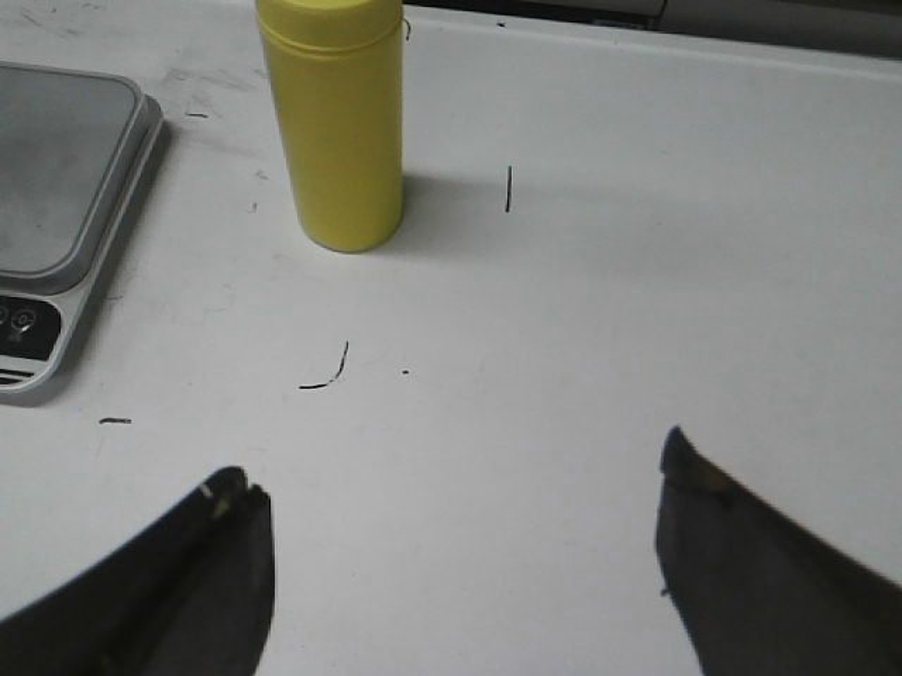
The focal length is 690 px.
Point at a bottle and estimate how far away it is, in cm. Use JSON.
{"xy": [333, 49], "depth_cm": 28.3}
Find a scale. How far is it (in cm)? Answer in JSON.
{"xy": [79, 133], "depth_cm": 39.4}
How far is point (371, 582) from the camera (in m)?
0.32
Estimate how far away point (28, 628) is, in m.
0.07
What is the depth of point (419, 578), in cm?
32.2
